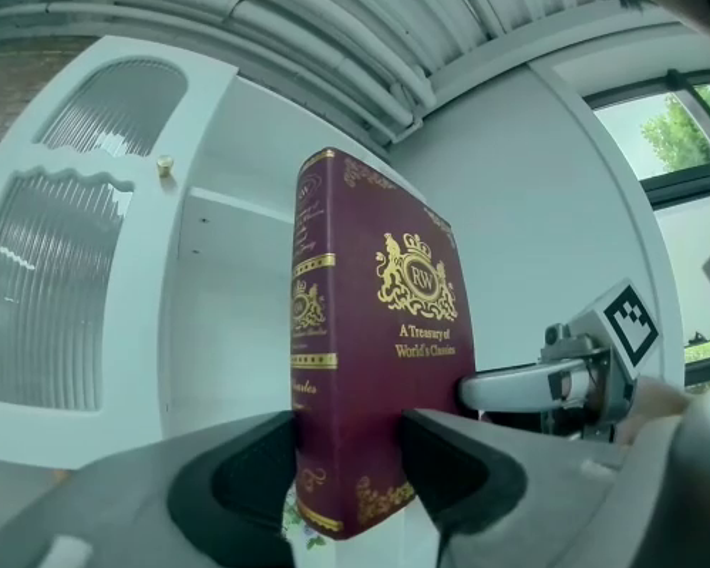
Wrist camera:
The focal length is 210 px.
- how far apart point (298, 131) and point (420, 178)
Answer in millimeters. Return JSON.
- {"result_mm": 897}
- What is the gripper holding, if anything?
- The gripper is holding a hardback-style book between its jaws.
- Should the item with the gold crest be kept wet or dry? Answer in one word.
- Dry
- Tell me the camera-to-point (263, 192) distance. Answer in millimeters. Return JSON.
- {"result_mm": 557}
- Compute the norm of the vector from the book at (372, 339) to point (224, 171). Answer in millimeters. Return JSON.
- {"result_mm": 608}
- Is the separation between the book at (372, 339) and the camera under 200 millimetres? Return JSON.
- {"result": true}
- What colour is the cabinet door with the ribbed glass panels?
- The cabinet door is white.
